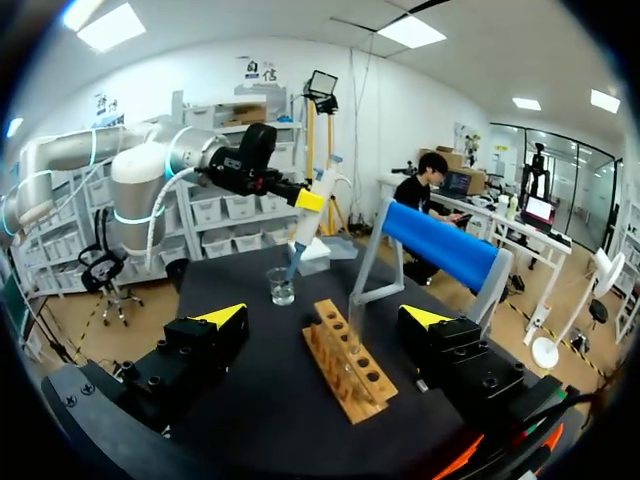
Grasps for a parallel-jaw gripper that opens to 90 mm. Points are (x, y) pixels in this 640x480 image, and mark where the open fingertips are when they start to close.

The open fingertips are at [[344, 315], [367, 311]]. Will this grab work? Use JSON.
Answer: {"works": true}

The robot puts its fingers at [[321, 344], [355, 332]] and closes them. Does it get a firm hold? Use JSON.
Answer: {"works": true}

